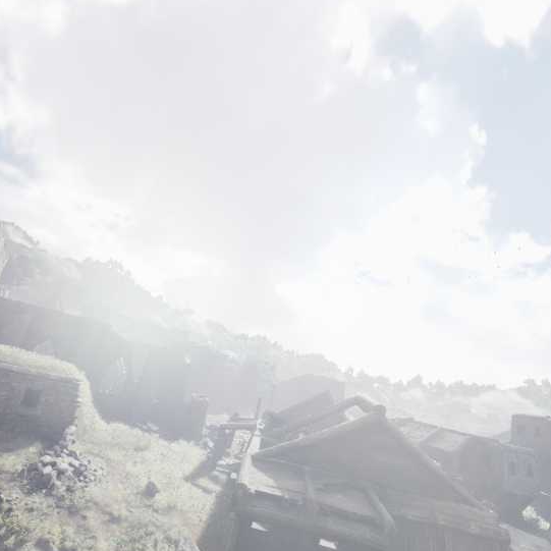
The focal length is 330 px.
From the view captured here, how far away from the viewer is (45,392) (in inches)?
609

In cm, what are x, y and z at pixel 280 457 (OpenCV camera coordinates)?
(15, 696, 1217)

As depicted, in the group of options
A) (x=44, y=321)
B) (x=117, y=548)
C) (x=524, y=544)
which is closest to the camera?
(x=117, y=548)

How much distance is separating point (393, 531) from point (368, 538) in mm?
783

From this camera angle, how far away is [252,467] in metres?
11.4

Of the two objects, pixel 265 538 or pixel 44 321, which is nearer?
pixel 265 538

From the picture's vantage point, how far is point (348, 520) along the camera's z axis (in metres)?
9.75

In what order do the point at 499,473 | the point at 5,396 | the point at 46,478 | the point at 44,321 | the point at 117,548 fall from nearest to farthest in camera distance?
1. the point at 117,548
2. the point at 46,478
3. the point at 5,396
4. the point at 44,321
5. the point at 499,473

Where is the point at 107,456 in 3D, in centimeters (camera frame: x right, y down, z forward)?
(-841, 909, 1547)

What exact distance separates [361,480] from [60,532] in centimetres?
1030

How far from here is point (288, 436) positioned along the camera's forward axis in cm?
1829

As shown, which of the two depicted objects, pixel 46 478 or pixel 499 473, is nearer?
pixel 46 478

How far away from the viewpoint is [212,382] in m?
50.3

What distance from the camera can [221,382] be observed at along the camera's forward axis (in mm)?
51843

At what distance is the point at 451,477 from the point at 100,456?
15.5 metres

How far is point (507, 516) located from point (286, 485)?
2803cm

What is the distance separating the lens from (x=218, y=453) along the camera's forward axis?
20.3m

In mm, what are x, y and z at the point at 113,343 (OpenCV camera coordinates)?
(-12880, 5492, 24859)

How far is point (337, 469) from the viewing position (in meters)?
12.1

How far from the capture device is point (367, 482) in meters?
12.0

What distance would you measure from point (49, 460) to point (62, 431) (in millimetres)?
2814

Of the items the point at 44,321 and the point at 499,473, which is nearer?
the point at 44,321

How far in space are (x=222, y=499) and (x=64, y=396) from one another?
31.1 feet
